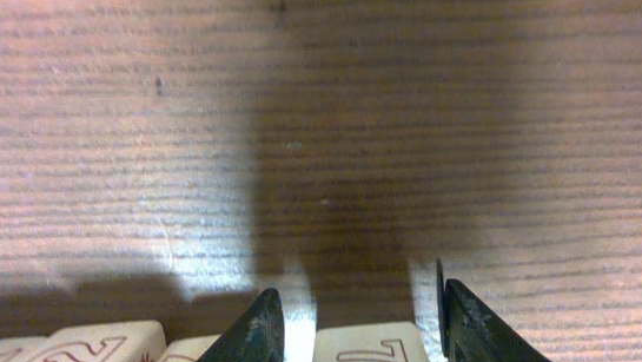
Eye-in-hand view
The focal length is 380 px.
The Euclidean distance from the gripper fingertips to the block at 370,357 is 11 millimeters.
